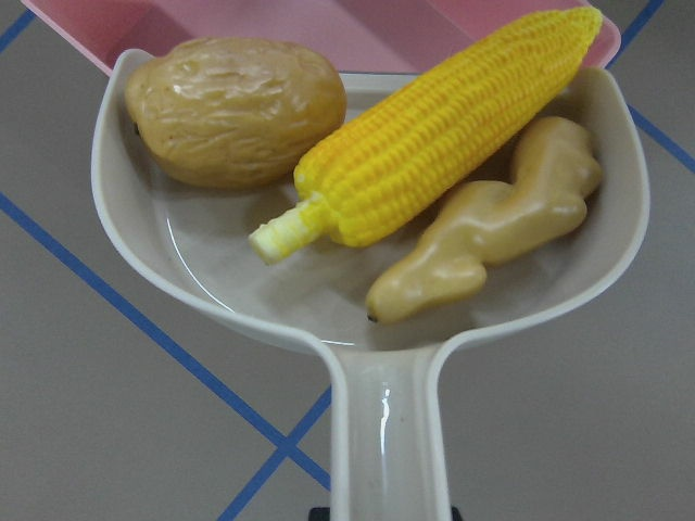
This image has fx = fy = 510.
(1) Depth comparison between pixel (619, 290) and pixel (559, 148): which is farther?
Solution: Pixel (619, 290)
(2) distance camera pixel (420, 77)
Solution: Around 20 centimetres
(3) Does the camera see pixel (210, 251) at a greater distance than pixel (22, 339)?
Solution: No
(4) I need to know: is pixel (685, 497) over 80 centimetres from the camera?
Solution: No
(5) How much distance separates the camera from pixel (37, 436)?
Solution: Around 39 centimetres
